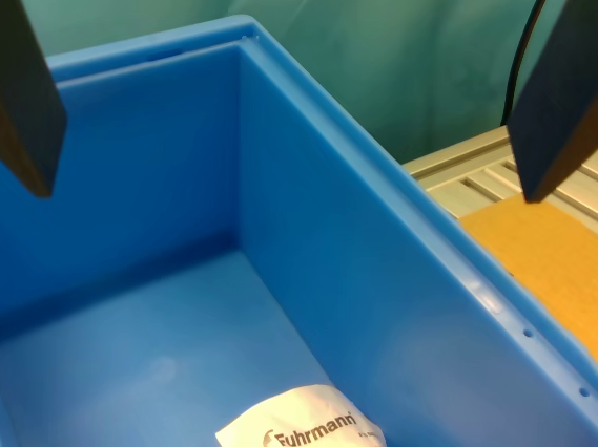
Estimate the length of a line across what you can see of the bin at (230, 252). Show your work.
True size ≈ 16.2 cm
Edge pixels: (261, 28), (261, 399)
Size in pixels = 399 − 28 = 371 px
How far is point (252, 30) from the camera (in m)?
0.264
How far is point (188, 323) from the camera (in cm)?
32.4
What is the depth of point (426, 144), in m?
0.603
